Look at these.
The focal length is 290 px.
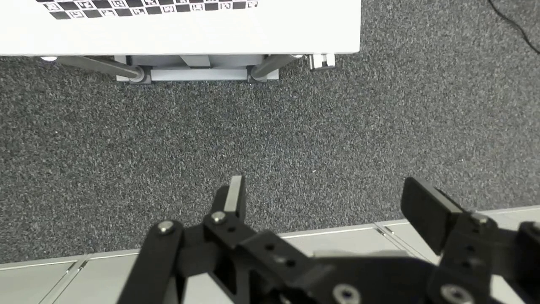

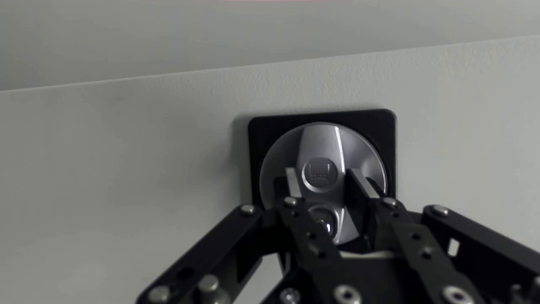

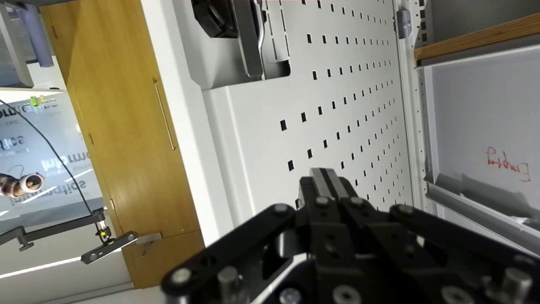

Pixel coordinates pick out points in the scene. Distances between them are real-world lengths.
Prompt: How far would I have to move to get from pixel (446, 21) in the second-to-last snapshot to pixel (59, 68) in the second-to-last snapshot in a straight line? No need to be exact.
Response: 0.5 metres.

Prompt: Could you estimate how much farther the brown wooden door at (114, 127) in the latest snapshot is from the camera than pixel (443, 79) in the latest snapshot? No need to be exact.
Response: 2.3 metres.

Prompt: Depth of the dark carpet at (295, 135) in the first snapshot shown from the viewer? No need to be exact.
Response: 1.3 metres.

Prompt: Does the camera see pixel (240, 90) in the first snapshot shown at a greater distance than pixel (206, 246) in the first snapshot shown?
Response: Yep.

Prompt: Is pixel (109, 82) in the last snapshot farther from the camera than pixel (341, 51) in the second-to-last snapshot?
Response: Yep.

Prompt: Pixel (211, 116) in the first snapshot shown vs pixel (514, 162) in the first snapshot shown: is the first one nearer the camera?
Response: Yep.

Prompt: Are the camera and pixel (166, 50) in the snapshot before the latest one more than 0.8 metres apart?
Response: Nope.

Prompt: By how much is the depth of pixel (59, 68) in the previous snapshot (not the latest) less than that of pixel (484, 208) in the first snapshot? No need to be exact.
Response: 1.1 metres.

